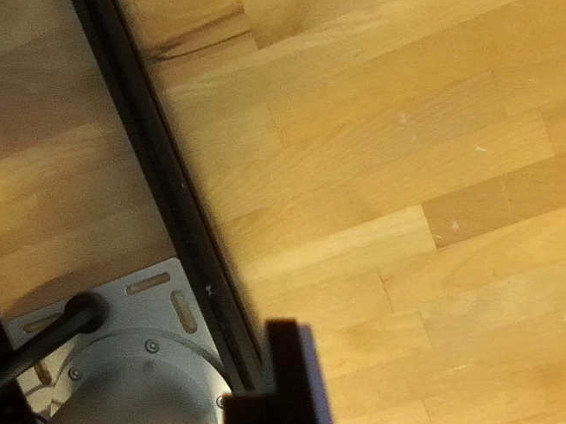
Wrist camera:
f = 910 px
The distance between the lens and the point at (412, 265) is 532mm.
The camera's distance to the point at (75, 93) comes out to 540mm.
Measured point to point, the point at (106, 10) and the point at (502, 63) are 215mm apart.
